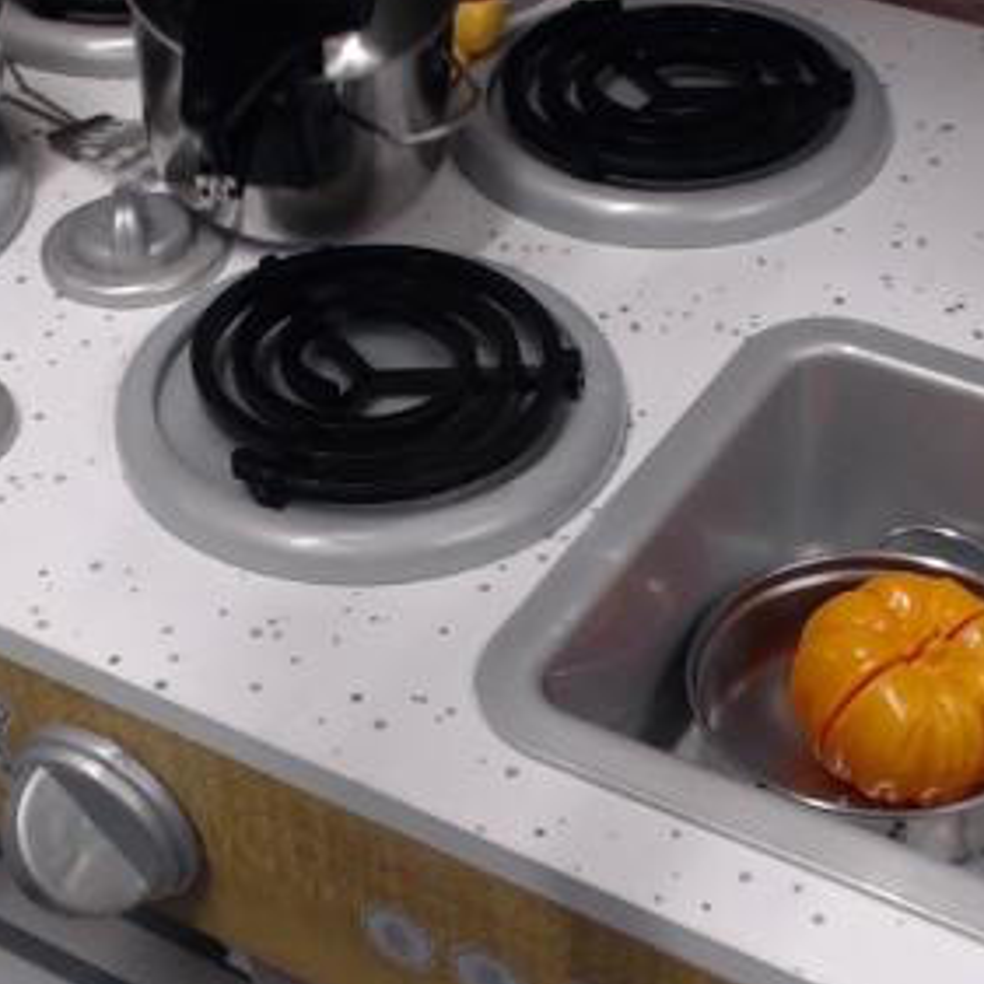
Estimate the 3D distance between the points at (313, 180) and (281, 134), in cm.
1.9
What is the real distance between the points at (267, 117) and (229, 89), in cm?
1.5
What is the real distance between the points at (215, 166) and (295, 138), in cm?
3.5
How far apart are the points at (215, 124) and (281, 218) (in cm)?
6.3
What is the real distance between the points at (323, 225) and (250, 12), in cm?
7.2
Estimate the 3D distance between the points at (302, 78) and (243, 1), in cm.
2.3
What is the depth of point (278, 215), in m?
0.576
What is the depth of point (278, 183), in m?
0.565
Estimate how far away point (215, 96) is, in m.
0.520
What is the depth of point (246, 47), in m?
0.522
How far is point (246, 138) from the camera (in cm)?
51.2
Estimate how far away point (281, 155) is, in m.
0.543
